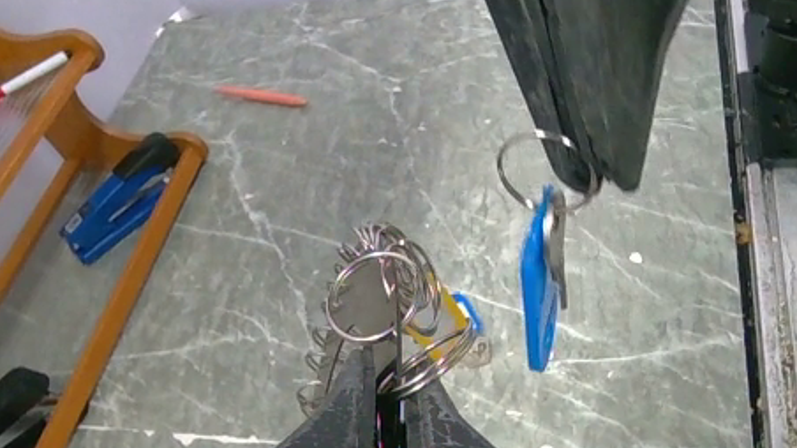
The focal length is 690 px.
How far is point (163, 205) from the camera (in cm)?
70.3
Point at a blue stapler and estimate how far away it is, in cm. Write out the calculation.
Pixel: (120, 203)
Opposite edges: (75, 256), (173, 144)
Apparent size = √((173 - 75)² + (256 - 144)²) = 149 px
True size ≈ 15.1 cm
Distance = focal length · true size / apparent size = 690 · 15.1 / 149 = 69.9 cm
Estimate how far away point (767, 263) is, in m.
0.505
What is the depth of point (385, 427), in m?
0.119
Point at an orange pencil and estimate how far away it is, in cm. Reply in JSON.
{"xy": [254, 94], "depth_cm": 80.1}
